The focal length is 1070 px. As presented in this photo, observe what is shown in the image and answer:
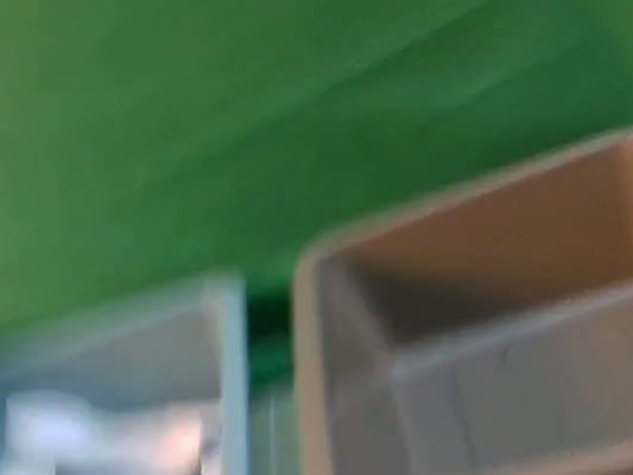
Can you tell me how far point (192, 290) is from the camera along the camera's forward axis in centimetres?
69.3

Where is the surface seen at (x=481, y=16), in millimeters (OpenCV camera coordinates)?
(90, -123, 632)

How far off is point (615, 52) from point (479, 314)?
16.8cm

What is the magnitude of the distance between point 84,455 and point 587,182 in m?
0.350

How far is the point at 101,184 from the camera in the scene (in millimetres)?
667

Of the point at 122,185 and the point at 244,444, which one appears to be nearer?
the point at 244,444

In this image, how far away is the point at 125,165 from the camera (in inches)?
26.11

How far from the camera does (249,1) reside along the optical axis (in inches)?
24.53

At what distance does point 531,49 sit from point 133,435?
34.0 centimetres

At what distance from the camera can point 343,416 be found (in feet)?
1.726

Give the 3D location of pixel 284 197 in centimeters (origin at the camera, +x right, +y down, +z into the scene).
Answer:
(-2.0, -2.5, 67.5)

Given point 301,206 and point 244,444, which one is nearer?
point 244,444

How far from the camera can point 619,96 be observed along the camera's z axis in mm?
656

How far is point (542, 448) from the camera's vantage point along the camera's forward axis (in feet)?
1.858

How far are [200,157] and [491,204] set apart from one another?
0.575 ft

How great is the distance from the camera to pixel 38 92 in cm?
64.0

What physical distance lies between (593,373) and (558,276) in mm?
80

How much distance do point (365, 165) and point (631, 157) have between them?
148mm

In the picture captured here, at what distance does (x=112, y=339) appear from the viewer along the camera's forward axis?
68.5cm

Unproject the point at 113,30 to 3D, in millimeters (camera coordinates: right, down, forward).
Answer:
(-118, -121, 626)
